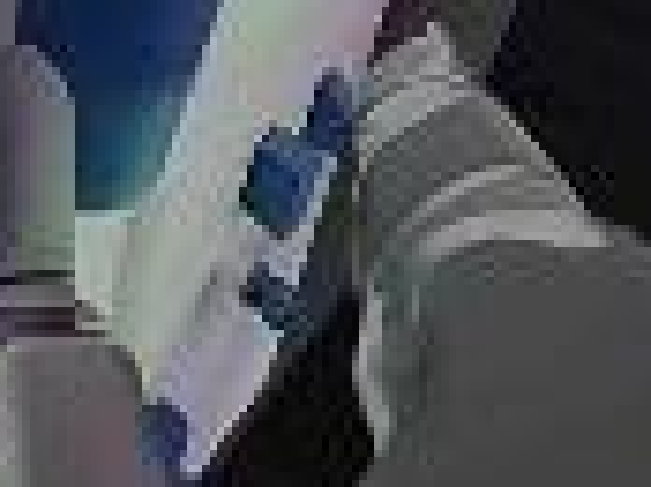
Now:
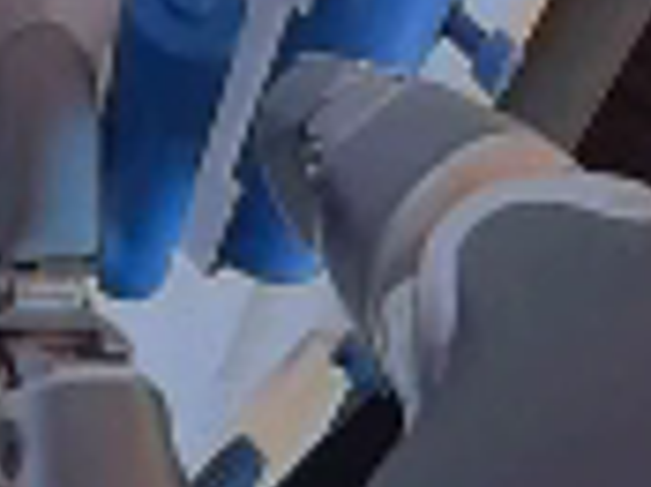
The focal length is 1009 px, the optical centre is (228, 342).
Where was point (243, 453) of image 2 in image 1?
[157, 417]
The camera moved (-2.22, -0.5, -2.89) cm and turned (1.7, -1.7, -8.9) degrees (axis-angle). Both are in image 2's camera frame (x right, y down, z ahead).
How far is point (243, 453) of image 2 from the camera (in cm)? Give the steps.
Same point in image 1: (157, 417)
Lens distortion: too large to triangulate
Depth ≈ 35.9 cm
